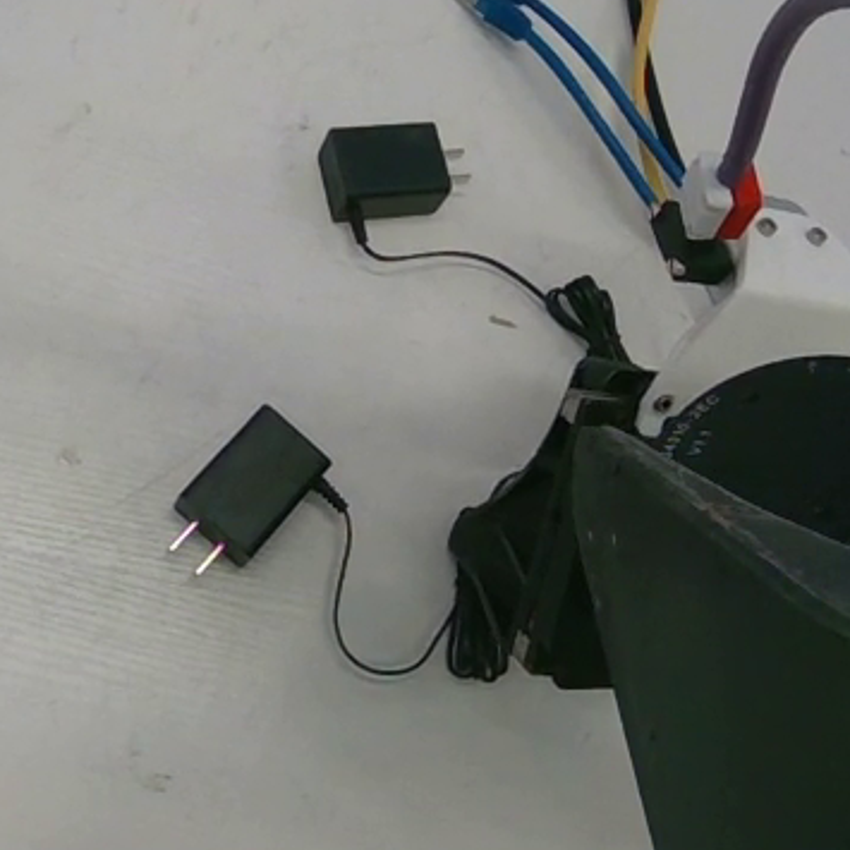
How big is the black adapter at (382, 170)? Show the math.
Physical span ≈ 5.4 cm
Endpoints: (323, 179), (447, 162)
Span in pixels = √((447 - 323)² + (179 - 162)²) = 125 px
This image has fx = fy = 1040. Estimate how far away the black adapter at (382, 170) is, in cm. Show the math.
Distance from the camera = focal length · physical span / span in pixels = 1040 · 5.4 / 125 = 44.9 cm
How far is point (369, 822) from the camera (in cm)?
37.1
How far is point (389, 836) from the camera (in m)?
0.370
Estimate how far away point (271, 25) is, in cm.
48.7
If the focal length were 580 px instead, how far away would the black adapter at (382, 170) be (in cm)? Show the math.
Distance from the camera = focal length · physical span / span in pixels = 580 · 5.4 / 125 = 25.1 cm
